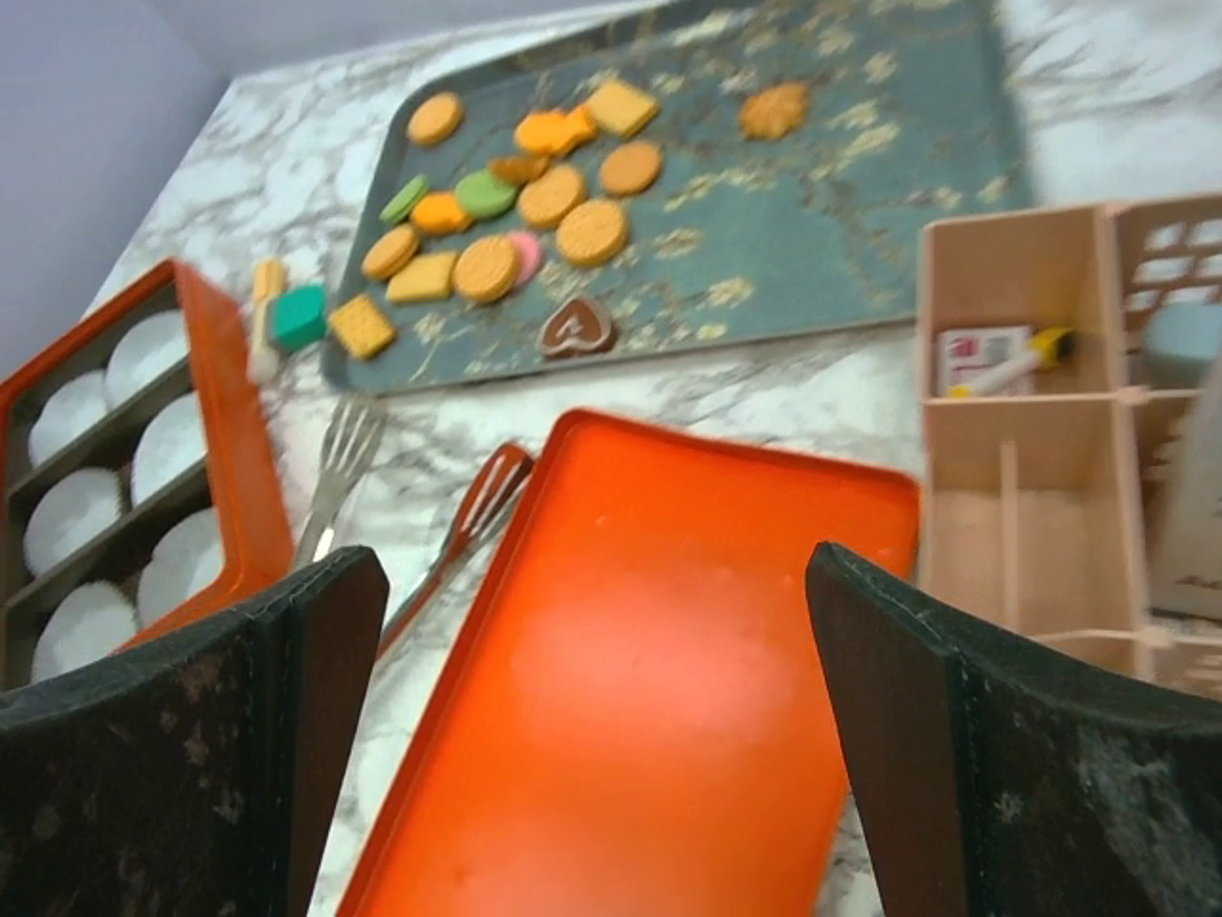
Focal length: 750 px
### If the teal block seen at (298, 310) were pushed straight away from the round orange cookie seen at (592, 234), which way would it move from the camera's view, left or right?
Left

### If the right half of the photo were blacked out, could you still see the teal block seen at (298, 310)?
Yes

